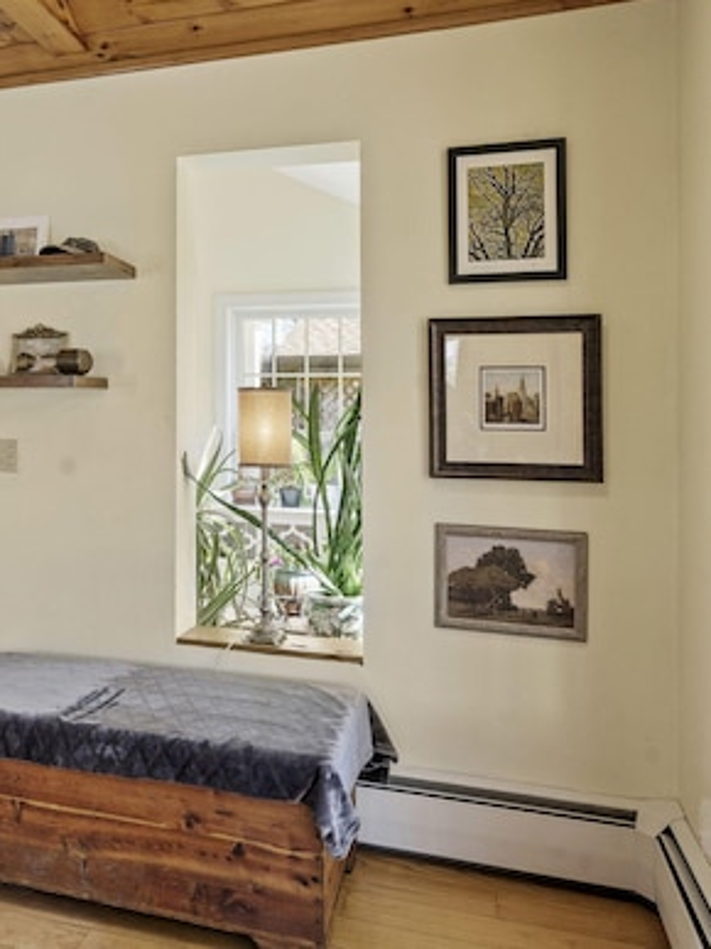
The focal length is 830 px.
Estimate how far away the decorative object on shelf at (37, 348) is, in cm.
286.3
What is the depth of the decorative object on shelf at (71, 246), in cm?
272.3
